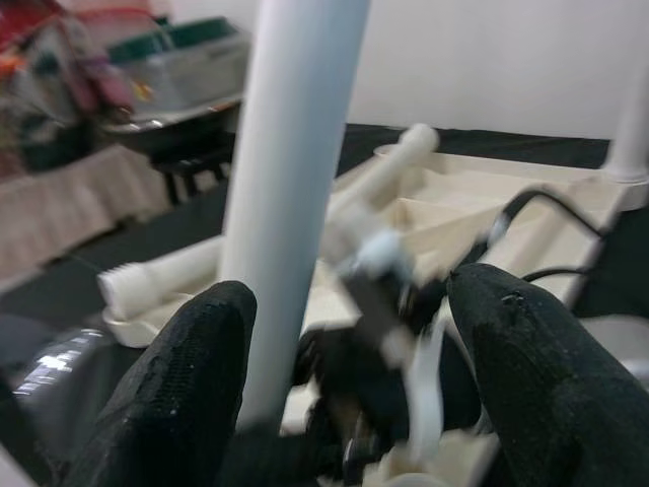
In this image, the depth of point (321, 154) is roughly 14.7 centimeters.
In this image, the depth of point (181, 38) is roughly 95.4 centimeters.
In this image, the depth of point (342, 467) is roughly 17.4 centimeters.
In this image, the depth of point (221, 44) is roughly 102.1 centimeters.
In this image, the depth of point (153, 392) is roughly 6.1 centimeters.
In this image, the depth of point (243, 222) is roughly 15.4 centimeters.
